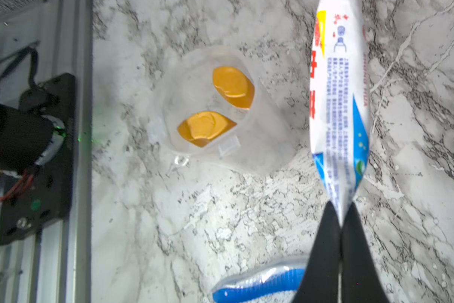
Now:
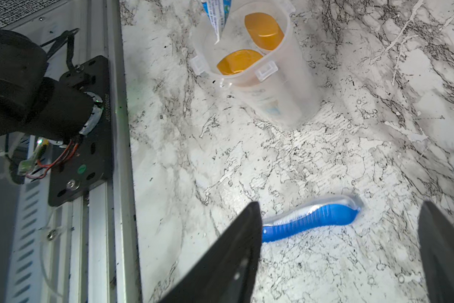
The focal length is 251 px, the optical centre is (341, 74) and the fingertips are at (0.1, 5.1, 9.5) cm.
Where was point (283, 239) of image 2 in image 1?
[245, 301]
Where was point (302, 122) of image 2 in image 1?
[275, 168]
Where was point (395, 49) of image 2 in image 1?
[378, 92]
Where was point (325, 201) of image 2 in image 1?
[292, 262]
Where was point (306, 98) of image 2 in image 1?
[281, 141]
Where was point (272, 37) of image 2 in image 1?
[240, 98]
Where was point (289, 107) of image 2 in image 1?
[260, 156]
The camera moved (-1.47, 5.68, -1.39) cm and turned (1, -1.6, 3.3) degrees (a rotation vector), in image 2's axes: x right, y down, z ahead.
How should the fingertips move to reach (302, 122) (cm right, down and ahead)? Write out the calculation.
Match in image 1: (275, 168)
Lens distortion: small
With the camera's turn undone = (275, 168) rotated by (-1, 1.6, -3.3) degrees = (288, 176)
Parallax in y = 176 - 122 = 54 px
Pixels from centre = 176 - 74 = 102 px
Depth = (focal length × move down - pixels from centre × move ahead) / parallax = (251 × 5.68 - 102 × (-1.39)) / 54 = (1425.68 - (-141.78)) / 54 = 1567.46 / 54 = 29.0 cm
Right of the camera ≈ -4.5 cm
Down from the camera ≈ 5.2 cm
From the fingertips = (right, down, depth) - fingertips = (-4.5, 5.2, 29.0) - (0.1, 5.1, 9.5) = (-4.6, 0.1, 19.5) cm
Between the fingers? no
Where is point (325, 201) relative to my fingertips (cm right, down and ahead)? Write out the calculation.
Match in image 1: (292, 262)
Lens distortion: small
With the camera's turn undone = (292, 262) rotated by (-1, 1.6, -3.3) degrees = (310, 270)
Parallax in y = 270 - 201 = 69 px
Pixels from centre = 270 - 74 = 196 px
Depth = (focal length × move down - pixels from centre × move ahead) / parallax = (251 × 5.68 - 196 × (-1.39)) / 69 = (1425.68 - (-272.44)) / 69 = 1698.12 / 69 = 24.6 cm
Right of the camera ≈ -1.5 cm
Down from the camera ≈ 11.6 cm
From the fingertips = (right, down, depth) - fingertips = (-1.5, 11.6, 24.6) - (0.1, 5.1, 9.5) = (-1.6, 6.5, 15.1) cm
Between the fingers? no
